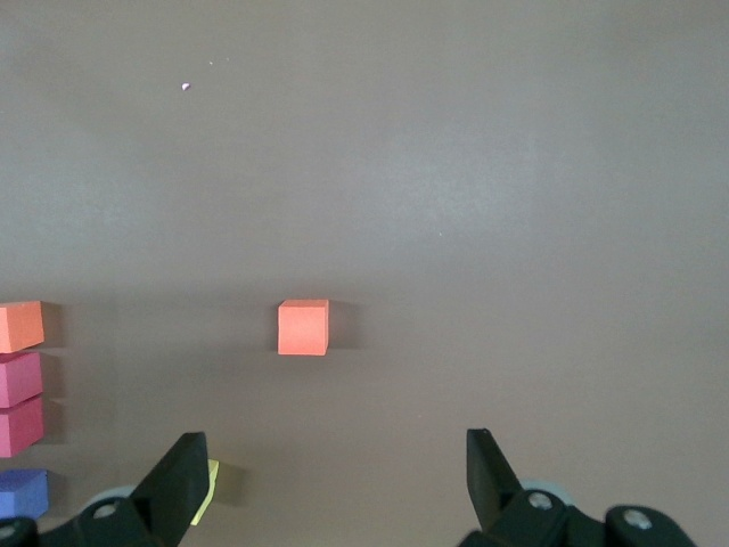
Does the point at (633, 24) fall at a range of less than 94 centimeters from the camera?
yes
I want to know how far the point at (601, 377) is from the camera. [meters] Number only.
0.616
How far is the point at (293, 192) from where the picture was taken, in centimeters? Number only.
59.7
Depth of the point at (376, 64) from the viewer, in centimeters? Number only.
57.9
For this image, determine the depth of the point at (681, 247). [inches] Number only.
23.5
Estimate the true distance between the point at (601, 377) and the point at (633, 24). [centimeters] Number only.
47.3
